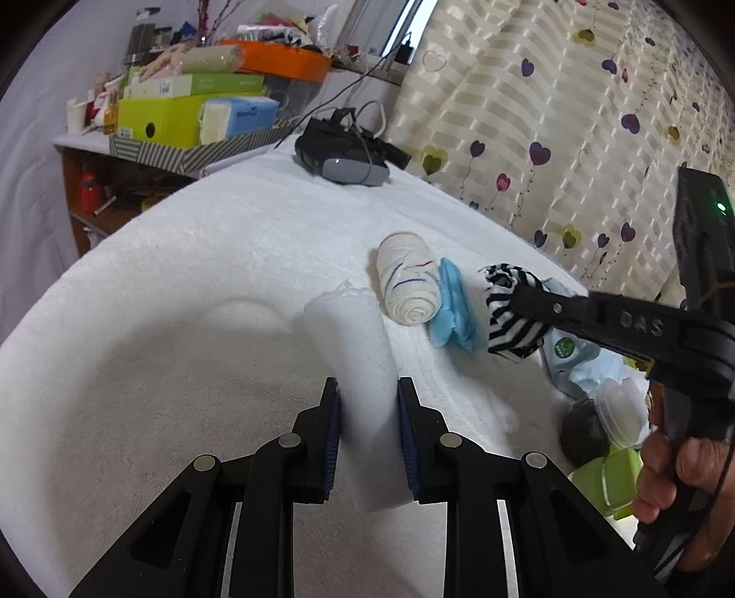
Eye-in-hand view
Comparing how far the spot at (x=275, y=355) and the spot at (x=468, y=162) are from the camera, the nearer is the spot at (x=275, y=355).
Comparing how far the spot at (x=364, y=285) and the spot at (x=428, y=200) are from the camera, the nearer is the spot at (x=364, y=285).
Comparing how far the spot at (x=585, y=354) and the spot at (x=454, y=406) are from the camera, the nearer is the spot at (x=454, y=406).
From the lens, the spot at (x=316, y=237) is about 257 millimeters away.
A string stretched from the spot at (x=468, y=162) to the spot at (x=585, y=354) would measure 542 millimeters.
A string stretched from the spot at (x=454, y=406) to the spot at (x=364, y=285) would measure 119 millimeters.
